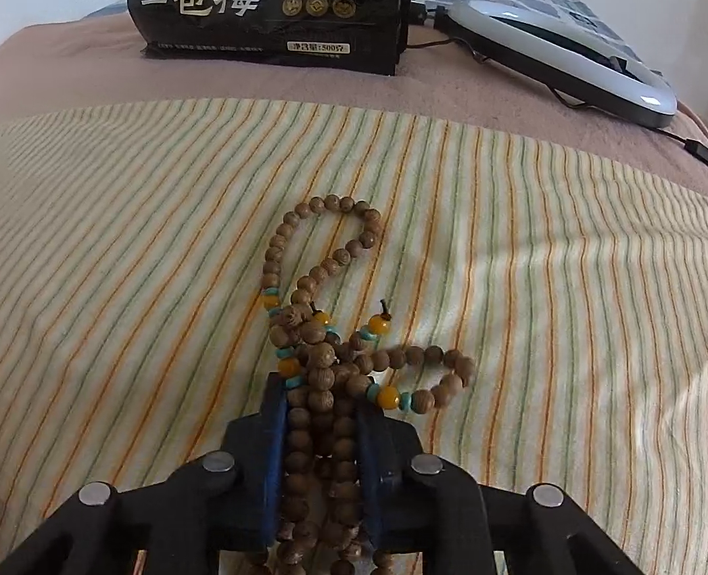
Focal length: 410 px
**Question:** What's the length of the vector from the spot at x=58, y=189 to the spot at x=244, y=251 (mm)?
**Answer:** ~127 millimeters

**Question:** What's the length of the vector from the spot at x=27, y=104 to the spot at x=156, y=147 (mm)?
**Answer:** ~209 millimeters

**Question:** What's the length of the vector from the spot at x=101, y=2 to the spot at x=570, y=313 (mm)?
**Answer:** ~906 millimeters

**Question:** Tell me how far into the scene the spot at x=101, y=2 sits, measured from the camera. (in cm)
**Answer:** ~53.6 centimeters

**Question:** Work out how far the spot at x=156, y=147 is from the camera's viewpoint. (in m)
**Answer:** ~0.195 meters

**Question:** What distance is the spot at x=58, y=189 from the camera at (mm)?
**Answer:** ~175 millimeters

